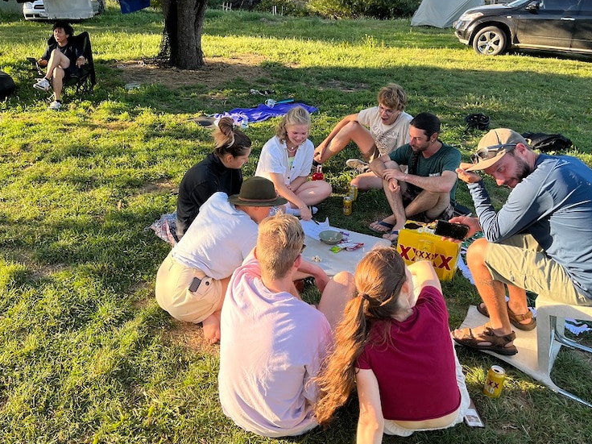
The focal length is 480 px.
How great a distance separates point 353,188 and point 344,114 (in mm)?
2727

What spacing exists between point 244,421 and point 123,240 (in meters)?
2.33

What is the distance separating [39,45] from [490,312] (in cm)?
1132

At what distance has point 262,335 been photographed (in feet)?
7.25

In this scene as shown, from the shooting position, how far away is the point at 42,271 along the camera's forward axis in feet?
12.6

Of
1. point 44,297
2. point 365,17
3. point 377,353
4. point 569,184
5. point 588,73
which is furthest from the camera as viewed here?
point 365,17

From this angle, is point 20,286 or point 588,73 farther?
point 588,73

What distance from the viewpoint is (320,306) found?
2.92 m

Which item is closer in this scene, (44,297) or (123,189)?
(44,297)

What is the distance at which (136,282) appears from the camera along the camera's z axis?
12.3 ft

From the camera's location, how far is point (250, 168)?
5638 mm

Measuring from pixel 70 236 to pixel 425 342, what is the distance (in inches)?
132

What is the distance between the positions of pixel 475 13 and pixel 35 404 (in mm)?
12905

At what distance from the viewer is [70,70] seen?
25.1ft

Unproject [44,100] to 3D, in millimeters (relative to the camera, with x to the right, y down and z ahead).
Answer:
(-3997, -1934, 7597)

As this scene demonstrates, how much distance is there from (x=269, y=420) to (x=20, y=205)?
3670mm

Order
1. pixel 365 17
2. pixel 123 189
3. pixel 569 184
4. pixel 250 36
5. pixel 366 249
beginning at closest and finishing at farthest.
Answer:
1. pixel 569 184
2. pixel 366 249
3. pixel 123 189
4. pixel 250 36
5. pixel 365 17

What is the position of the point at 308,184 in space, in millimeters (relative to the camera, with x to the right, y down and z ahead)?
(128, -382, 4860)

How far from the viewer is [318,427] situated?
2.63 meters

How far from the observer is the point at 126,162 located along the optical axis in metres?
5.68

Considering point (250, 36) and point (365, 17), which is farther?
point (365, 17)

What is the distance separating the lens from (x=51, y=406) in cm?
271

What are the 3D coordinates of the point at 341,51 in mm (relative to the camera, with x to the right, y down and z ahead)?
(1070, -4045, 11503)
